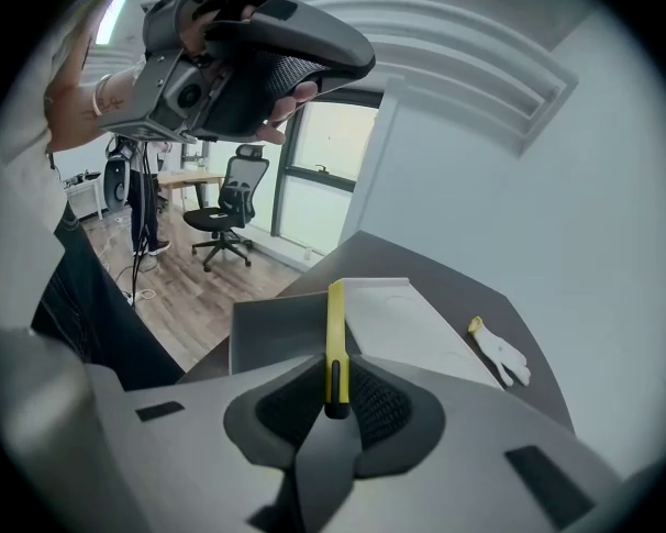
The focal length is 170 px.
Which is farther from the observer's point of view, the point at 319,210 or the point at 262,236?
the point at 262,236

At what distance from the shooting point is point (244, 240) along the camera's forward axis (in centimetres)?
193.3

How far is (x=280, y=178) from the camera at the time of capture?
1846 mm

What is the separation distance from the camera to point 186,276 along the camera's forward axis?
4.226ft

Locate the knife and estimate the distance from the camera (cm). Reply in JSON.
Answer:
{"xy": [335, 342], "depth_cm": 11.2}

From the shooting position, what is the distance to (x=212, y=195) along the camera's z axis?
2379 mm

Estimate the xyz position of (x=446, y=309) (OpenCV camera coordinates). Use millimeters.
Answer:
(312, 115, 395)

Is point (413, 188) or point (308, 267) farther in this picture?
point (308, 267)

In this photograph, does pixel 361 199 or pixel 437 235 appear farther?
pixel 361 199

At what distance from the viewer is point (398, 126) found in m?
1.01

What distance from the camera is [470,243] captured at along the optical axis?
3.585 feet

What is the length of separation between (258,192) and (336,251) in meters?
2.11

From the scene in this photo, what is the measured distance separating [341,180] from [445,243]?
1.16 metres

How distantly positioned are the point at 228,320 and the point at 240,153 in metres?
1.80

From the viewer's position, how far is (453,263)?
47.67 inches

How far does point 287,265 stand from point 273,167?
125.0 centimetres

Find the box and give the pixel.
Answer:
[404,320]

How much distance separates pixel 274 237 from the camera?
2.21m

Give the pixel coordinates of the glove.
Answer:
(498, 351)

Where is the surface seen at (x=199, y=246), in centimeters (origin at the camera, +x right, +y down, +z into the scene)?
(-148.1, -23.3, 157.1)
